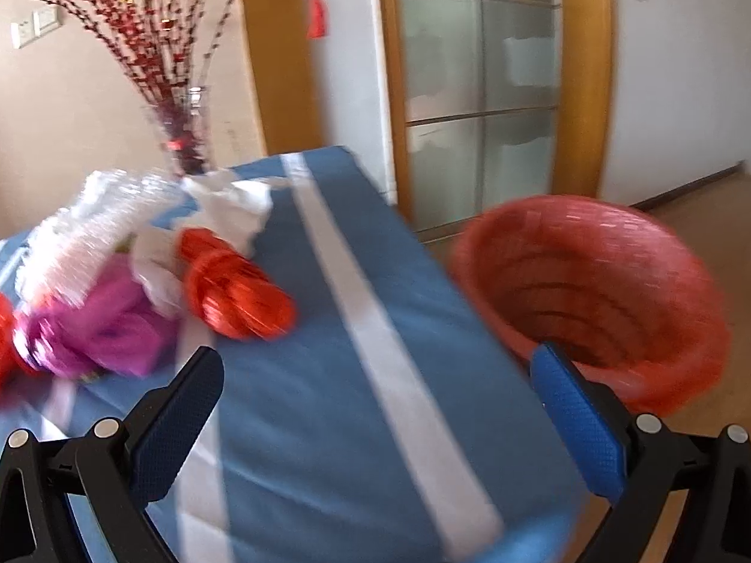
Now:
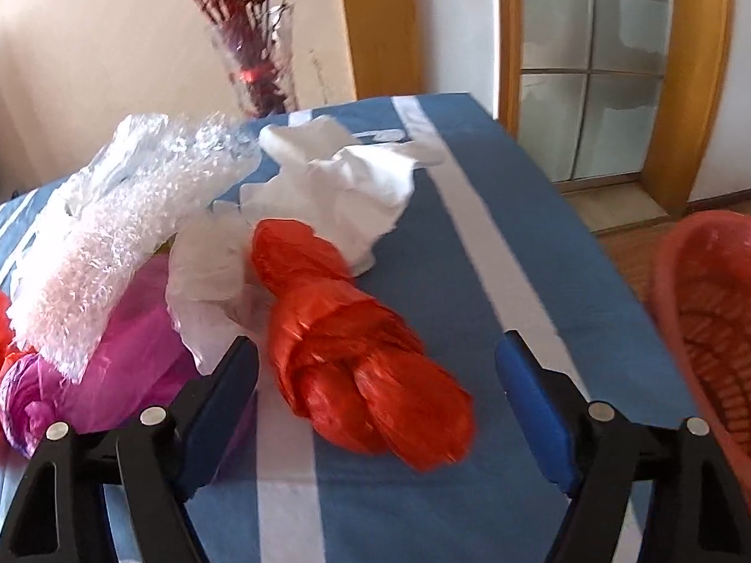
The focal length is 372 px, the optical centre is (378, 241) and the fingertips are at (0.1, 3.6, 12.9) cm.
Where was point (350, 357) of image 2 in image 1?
[224, 280]
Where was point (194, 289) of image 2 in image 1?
[147, 259]
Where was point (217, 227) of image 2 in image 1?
[160, 232]
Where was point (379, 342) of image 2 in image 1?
[240, 273]
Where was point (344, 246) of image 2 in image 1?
[232, 240]
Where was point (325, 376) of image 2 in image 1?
[213, 291]
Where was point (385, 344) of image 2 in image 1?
[243, 274]
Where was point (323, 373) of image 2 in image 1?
[212, 289]
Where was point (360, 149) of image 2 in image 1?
[240, 183]
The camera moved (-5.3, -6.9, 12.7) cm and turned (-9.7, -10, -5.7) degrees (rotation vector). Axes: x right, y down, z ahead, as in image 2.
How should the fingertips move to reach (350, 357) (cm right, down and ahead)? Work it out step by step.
Match in image 1: (224, 280)
Lens distortion: small
Corrected for the turn = (224, 280) rotated by (9.7, 10, 5.7) degrees = (296, 205)
Disparity in y = 205 − 357 = -152 px
Pixels from centre = 205 − 241 = -36 px
Depth = (focal length × move down − pixels from centre × move ahead) ÷ disparity = (372 × (-6.9) − (-36) × 12.7) ÷ (-152) = (-2566.8 − (-457.2)) ÷ (-152) = -2109.6 ÷ (-152) = 13.9 cm
Right of the camera ≈ -1.1 cm
Down from the camera ≈ 4.5 cm
From the fingertips = (right, down, depth) − fingertips = (-1.1, 4.5, 13.9) − (0.1, 3.6, 12.9) = (-1.2, 0.9, 1.0) cm
Between the fingers? maybe
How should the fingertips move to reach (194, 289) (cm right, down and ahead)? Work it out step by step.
Match in image 1: (147, 259)
Lens distortion: large, but it mostly cancels out here
Corrected for the turn = (147, 259) rotated by (9.7, 10, 5.7) degrees = (229, 179)
Disparity in y = 179 − 289 = -110 px
Pixels from centre = 179 − 241 = -62 px
Depth = (focal length × move down − pixels from centre × move ahead) ÷ disparity = (372 × (-6.9) − (-62) × 12.7) ÷ (-110) = (-2566.8 − (-787.4)) ÷ (-110) = -1779.4 ÷ (-110) = 16.2 cm
Right of the camera ≈ -8.8 cm
Down from the camera ≈ 2.3 cm
From the fingertips = (right, down, depth) − fingertips = (-8.8, 2.3, 16.2) − (0.1, 3.6, 12.9) = (-8.9, -1.3, 3.3) cm
Between the fingers? no
